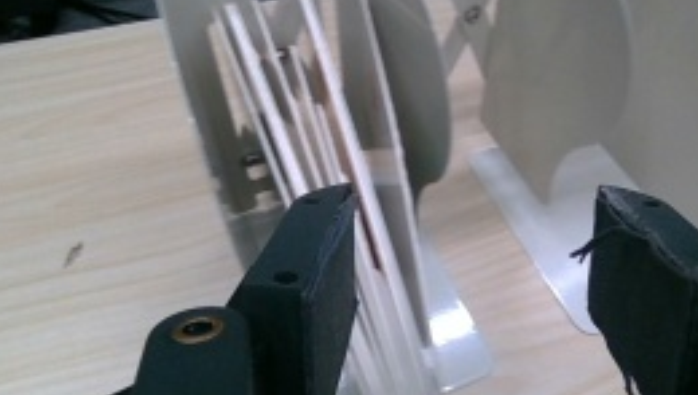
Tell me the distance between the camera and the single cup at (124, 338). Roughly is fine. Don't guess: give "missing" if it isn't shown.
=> missing
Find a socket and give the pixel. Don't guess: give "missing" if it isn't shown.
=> missing
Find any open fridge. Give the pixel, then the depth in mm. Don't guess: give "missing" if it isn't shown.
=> missing
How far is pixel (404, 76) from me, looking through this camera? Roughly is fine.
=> Approximately 218 mm.
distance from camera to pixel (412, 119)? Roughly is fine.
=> Approximately 221 mm.
